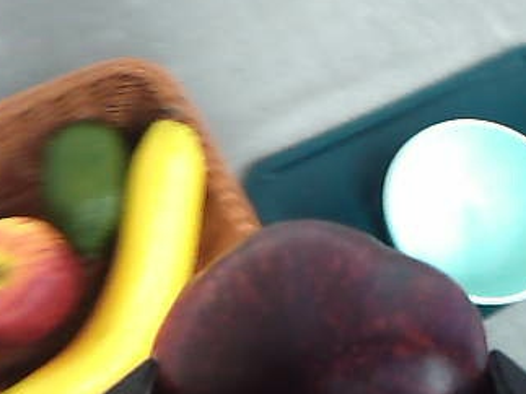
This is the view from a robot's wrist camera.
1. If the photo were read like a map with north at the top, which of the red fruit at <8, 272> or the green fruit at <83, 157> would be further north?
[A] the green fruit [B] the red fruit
A
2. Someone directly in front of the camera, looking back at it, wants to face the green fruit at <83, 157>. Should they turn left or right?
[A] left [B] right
B
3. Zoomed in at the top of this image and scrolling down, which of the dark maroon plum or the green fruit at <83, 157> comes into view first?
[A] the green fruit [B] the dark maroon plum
A
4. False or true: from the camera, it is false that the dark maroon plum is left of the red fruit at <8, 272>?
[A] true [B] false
A
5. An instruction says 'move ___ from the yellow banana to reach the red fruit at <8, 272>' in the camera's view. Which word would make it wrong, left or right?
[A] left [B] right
B
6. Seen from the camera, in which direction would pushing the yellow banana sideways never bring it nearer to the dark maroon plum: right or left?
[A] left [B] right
A
